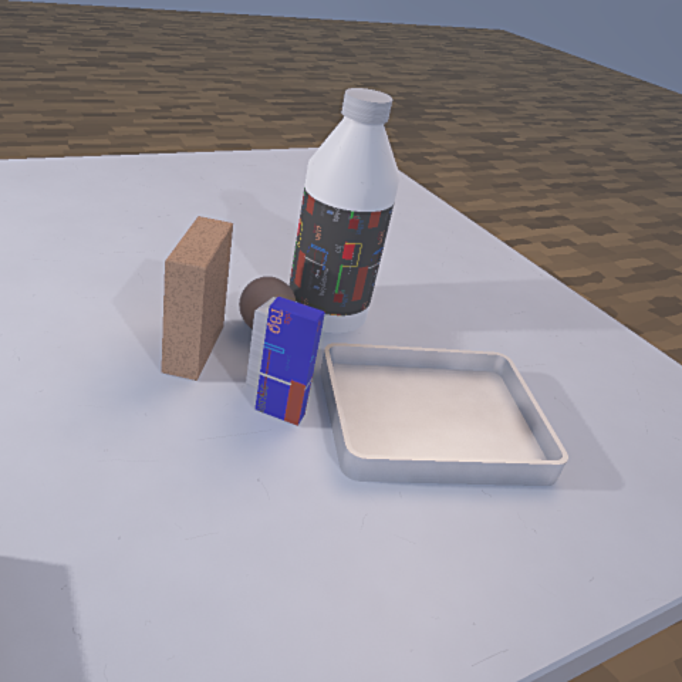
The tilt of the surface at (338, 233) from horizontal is 90 degrees.
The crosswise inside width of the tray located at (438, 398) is 10.0 centimeters.
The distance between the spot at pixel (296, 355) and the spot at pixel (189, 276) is 7.5 centimeters.
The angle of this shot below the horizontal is 34 degrees.
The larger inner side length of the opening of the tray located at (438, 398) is 12.5 centimeters.
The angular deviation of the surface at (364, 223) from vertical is 0 degrees.
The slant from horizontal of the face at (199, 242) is 0 degrees.
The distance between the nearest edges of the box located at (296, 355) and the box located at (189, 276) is 4.3 centimeters.
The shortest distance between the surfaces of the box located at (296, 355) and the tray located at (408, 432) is 1.5 centimeters.
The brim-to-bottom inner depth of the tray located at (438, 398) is 1.5 centimeters.
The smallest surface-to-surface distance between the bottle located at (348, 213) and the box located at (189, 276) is 5.4 centimeters.
